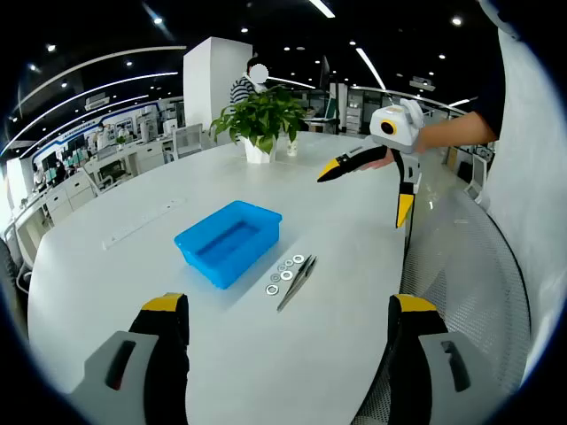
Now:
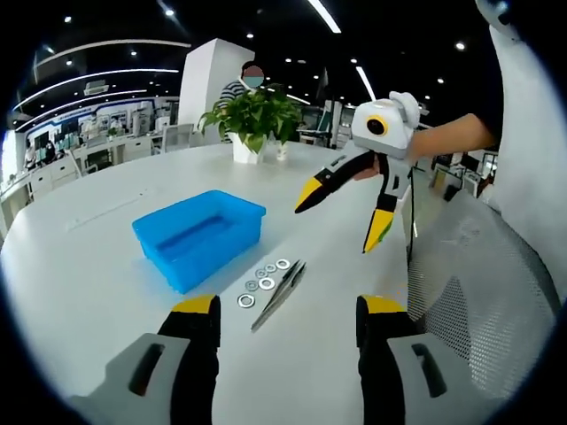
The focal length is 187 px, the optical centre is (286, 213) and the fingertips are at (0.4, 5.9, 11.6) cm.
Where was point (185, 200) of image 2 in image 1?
[214, 213]
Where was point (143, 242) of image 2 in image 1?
[186, 252]
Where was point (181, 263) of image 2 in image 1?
[223, 268]
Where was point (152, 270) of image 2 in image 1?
[197, 274]
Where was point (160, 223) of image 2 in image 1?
[197, 235]
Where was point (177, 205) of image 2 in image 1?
[209, 218]
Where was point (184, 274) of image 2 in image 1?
[225, 275]
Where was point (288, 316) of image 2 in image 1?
[303, 299]
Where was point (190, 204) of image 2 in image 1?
[218, 216]
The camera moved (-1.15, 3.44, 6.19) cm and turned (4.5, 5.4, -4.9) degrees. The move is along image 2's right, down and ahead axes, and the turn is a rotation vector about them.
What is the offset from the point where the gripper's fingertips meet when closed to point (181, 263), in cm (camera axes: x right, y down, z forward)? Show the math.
In image 1: (223, 268)
Lens distortion: too large to triangulate
Depth ~ 15.9 cm
Right of the camera ~ -10.4 cm
Down from the camera ~ 4.9 cm
From the fingertips = (right, down, depth) - fingertips = (-10.4, 4.9, 15.9) - (0.4, 5.9, 11.6) = (-10.8, -1.0, 4.3) cm
Between the fingers? no
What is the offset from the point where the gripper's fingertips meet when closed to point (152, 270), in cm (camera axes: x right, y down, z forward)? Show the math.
In image 1: (197, 274)
Lens distortion: too large to triangulate
Depth ~ 19.3 cm
Right of the camera ~ -17.8 cm
Down from the camera ~ 7.6 cm
From the fingertips = (right, down, depth) - fingertips = (-17.8, 7.6, 19.3) - (0.4, 5.9, 11.6) = (-18.2, 1.7, 7.7) cm
Between the fingers? no
